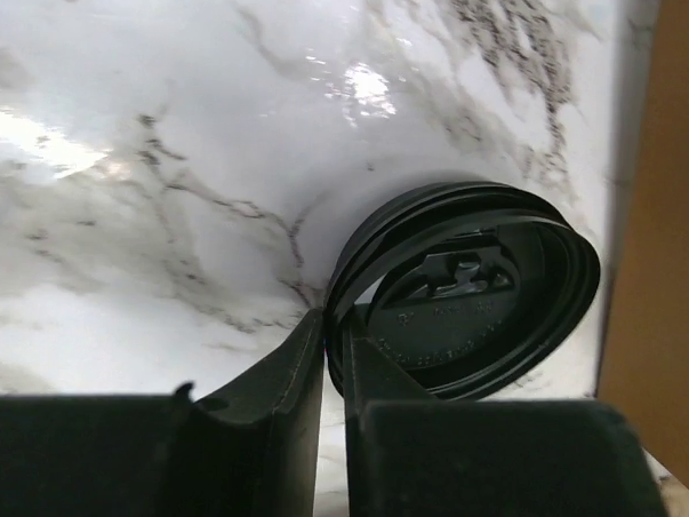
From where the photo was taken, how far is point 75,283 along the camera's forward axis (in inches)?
5.42

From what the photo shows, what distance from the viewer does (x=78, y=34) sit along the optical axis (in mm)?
112

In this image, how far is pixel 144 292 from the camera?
14.5 cm

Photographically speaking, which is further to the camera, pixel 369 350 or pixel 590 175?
pixel 590 175

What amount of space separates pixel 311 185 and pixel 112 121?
0.058 meters

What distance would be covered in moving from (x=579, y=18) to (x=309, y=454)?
0.506 ft

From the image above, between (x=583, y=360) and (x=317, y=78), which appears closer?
(x=317, y=78)

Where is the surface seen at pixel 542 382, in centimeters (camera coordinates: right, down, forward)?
(9.8, 6.2, 21.8)

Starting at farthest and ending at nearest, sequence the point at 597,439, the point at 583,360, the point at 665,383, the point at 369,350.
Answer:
the point at 583,360
the point at 665,383
the point at 369,350
the point at 597,439

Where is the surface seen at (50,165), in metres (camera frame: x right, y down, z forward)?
(-0.080, -0.025, 0.122)

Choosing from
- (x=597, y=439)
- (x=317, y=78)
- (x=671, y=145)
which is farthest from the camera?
(x=671, y=145)

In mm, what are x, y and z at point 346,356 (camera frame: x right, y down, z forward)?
(1, 23, 104)

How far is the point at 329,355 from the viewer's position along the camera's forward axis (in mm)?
150

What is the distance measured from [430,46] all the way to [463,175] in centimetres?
4.4

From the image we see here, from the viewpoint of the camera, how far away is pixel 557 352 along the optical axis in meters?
0.212

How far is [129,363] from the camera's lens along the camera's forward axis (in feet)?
0.507

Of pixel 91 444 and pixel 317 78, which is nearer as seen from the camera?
pixel 91 444

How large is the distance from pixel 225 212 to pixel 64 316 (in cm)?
6.1

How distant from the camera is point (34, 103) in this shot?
115mm

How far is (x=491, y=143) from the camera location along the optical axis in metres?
0.154

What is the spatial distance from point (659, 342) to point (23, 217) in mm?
228

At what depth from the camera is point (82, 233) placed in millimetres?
132

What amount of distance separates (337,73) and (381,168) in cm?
3.3
